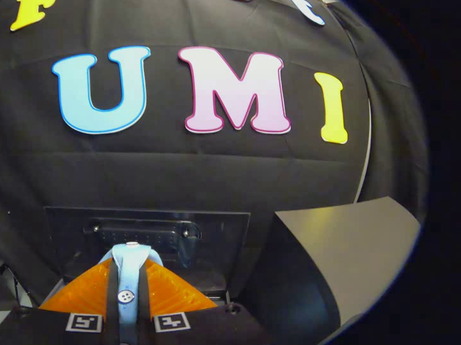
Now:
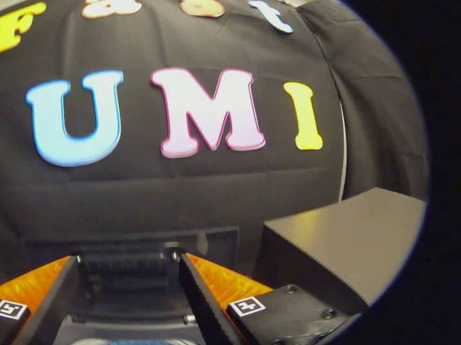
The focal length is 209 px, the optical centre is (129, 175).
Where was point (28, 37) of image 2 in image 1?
[52, 12]
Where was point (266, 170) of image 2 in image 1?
[288, 157]
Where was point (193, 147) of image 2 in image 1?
[217, 125]
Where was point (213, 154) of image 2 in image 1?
[237, 134]
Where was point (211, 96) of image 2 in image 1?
[239, 77]
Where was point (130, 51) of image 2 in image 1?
[157, 28]
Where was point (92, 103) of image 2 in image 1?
[119, 75]
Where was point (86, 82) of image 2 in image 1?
[113, 55]
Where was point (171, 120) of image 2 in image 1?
[197, 97]
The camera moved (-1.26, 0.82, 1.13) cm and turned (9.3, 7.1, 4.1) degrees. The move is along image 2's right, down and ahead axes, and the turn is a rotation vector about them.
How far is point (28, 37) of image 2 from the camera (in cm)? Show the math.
In image 1: (52, 12)
Lens distortion: too large to triangulate
Depth ≈ 56.9 cm
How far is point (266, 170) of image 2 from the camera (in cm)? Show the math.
In image 1: (288, 157)
Lens distortion: too large to triangulate
Depth ≈ 60.2 cm
